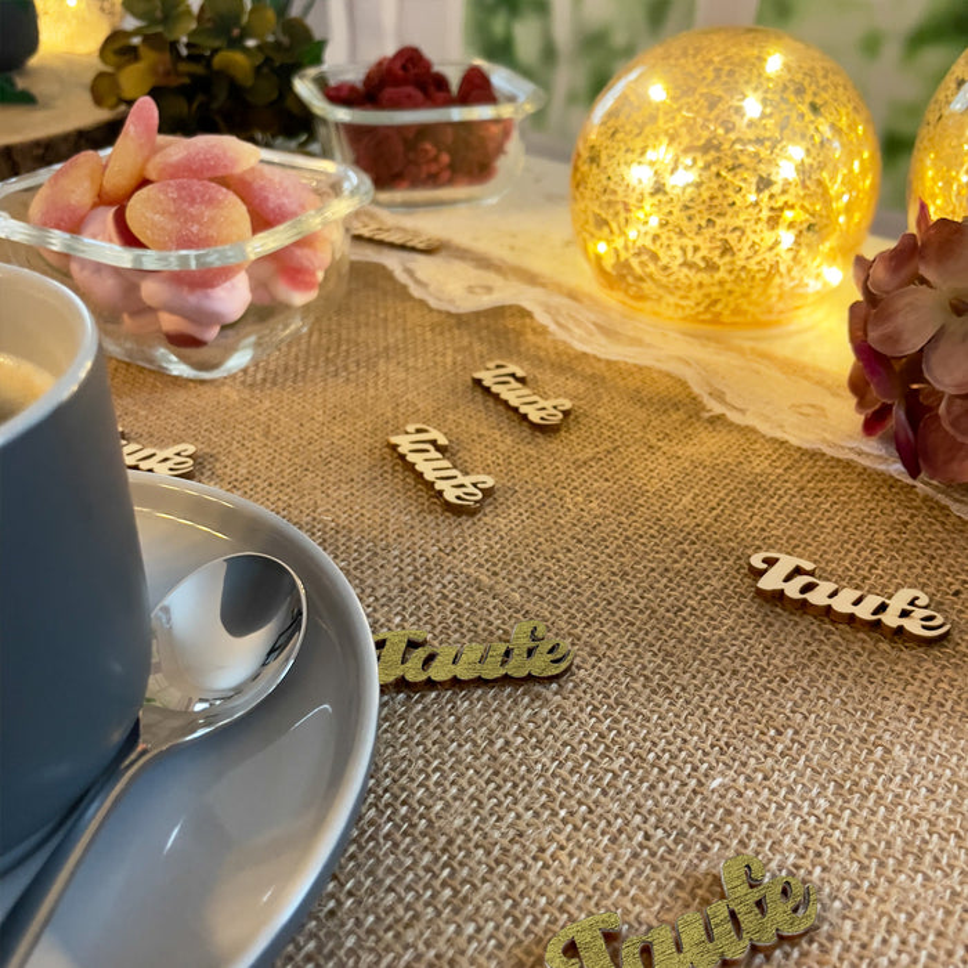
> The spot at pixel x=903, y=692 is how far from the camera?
~15 inches
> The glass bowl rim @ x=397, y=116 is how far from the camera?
~22 inches
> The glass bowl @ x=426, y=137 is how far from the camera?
~23 inches
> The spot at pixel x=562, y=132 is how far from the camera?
~27 inches
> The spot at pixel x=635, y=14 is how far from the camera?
~24 inches
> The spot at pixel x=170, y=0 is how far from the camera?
~22 inches
